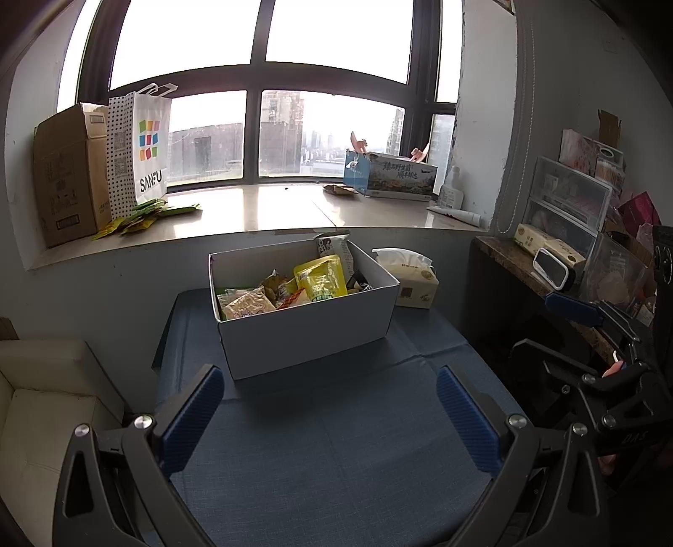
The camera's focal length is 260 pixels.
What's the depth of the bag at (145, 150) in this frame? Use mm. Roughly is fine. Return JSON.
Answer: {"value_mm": 587}
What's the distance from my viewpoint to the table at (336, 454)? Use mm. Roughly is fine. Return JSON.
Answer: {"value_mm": 287}
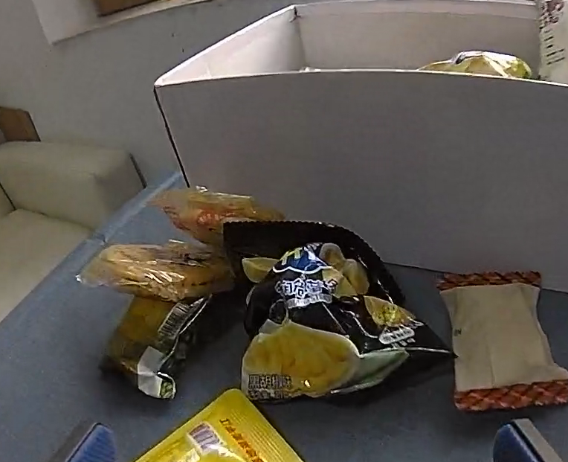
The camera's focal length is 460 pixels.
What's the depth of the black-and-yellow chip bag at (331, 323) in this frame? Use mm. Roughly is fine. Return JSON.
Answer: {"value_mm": 187}
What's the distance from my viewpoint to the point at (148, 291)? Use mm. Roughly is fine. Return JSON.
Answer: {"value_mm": 230}
